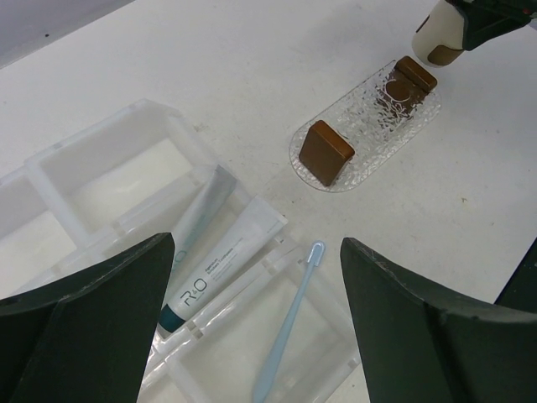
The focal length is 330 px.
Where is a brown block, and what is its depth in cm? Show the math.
Pixel: (328, 150)
Edge pixels: (306, 135), (341, 169)
Apparent size = √((341 − 306)² + (169 − 135)²) = 49 px
Real size ≈ 5.9 cm
Distance = focal length × real size / apparent size = 330 × 5.9 / 49 = 39.7 cm
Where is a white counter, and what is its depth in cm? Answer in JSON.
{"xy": [251, 75], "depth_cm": 50.7}
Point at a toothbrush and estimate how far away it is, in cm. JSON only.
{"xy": [288, 327], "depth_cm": 35.2}
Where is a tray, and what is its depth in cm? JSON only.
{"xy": [373, 126], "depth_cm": 49.3}
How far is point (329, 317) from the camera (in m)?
0.376
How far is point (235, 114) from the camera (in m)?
0.478
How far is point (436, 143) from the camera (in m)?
0.498
